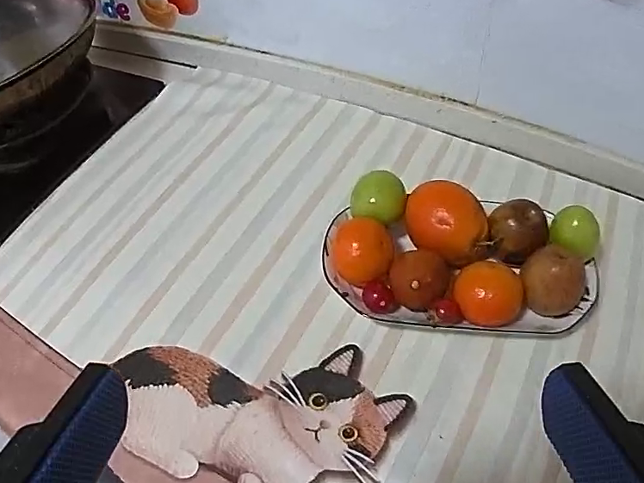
If the large orange at (445, 219) were in the middle of the frame, which direction, right or left, would the camera turn to put the wok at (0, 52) there instead?
Left.
If the robot turns its camera a little to the left, does the wok move toward the middle of the view?
Yes.
After a top-bottom mirror of this image, would the part of the white plate at (531, 324) sit in the left or right half?
Right.
